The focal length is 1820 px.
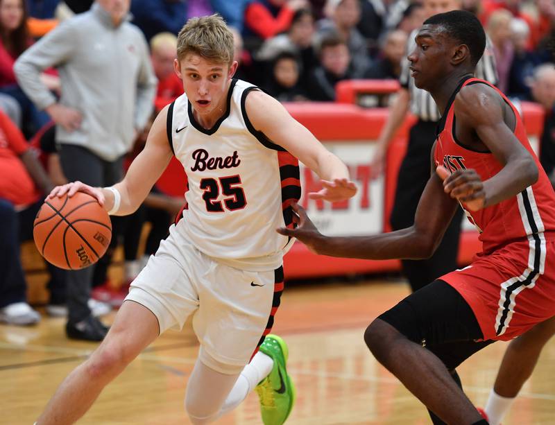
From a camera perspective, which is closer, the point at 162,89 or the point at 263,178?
the point at 263,178

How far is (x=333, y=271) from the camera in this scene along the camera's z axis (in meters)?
18.7

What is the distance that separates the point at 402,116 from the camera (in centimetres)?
1319

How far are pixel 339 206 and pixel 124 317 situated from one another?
10783mm

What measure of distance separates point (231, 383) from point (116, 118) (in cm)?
614

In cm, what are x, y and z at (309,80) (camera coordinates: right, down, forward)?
(38, -159, 2194)

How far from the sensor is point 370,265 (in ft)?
63.2

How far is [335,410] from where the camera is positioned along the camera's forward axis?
33.7 ft

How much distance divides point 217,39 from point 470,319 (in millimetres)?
1630

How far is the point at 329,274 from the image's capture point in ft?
61.6

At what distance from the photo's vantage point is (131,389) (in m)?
11.1

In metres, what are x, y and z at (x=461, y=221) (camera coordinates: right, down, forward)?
(1.27, 0.06, 12.61)

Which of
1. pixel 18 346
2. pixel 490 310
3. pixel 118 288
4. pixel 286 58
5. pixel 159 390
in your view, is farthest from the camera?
pixel 286 58

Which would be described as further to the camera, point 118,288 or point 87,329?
point 118,288

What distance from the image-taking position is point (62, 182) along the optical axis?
52.1 ft

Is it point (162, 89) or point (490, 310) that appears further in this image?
point (162, 89)

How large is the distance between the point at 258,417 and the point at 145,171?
2.36 meters

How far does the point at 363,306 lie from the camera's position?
1706cm

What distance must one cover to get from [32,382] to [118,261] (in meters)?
6.31

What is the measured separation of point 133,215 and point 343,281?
3.75 metres

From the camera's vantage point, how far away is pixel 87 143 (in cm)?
1400

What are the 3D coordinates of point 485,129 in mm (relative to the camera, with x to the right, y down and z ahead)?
(779, -311, 6816)

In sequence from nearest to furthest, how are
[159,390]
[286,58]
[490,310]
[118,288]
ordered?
[490,310], [159,390], [118,288], [286,58]
